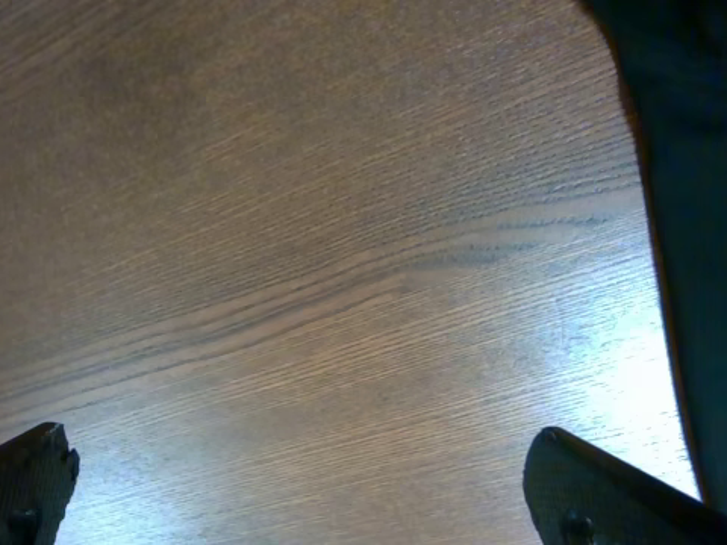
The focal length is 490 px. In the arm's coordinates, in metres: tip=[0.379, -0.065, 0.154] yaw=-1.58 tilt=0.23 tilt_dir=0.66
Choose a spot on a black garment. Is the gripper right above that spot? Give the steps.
Black garment: at (702, 52)
Spot straight below the gripper: (346, 261)
Error right in the picture ~ 0.141 m
Error up in the picture ~ 0.094 m
Picture right, in the arm's axes = (cos(yaw), sin(yaw)) = (cos(-1.58), sin(-1.58)) = (-0.009, -1.000)
Picture up, in the arm's axes = (-sin(yaw), cos(yaw)) = (1.000, -0.009)
Move = error right * picture right + error up * picture up = 0.141 * (-0.009, -1.000) + 0.094 * (1.000, -0.009) = (0.093, -0.142) m
Target = tip + move = (0.379, -0.065) + (0.093, -0.142) = (0.472, -0.207) m
Distance to move = sqrt(0.093**2 + (-0.142)**2) = 0.170 m
Lined up (within 0.02 m)? 0.170 >= 0.02, so no
